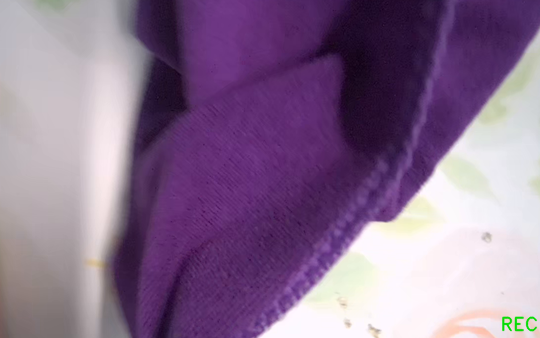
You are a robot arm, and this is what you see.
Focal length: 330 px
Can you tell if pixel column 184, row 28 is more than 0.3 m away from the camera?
No
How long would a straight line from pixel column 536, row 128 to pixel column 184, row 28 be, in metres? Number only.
0.148
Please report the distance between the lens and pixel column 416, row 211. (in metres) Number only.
0.170
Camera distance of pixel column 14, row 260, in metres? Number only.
0.164
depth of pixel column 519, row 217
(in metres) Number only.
0.172
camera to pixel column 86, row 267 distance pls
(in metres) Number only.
0.166
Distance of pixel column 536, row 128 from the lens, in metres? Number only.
0.170
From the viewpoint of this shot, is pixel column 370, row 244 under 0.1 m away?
No
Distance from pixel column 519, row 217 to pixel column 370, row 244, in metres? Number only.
0.058
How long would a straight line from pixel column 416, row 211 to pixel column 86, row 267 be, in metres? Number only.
0.169
